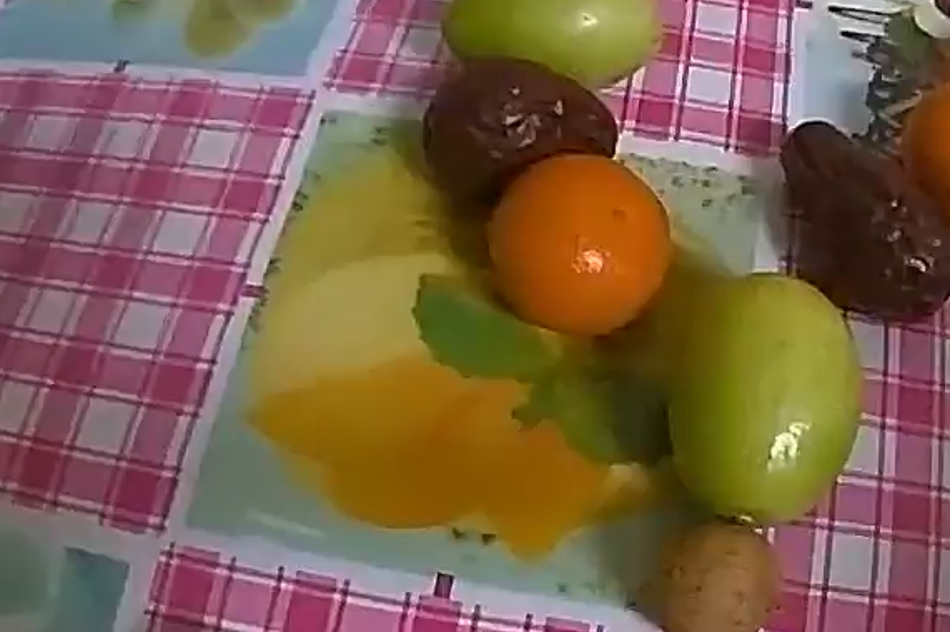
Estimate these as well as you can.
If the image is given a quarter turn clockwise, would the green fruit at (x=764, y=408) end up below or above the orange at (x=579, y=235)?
Below
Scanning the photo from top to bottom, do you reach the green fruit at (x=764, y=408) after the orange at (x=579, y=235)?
Yes
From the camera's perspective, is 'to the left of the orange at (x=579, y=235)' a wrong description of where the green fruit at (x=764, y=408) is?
Yes
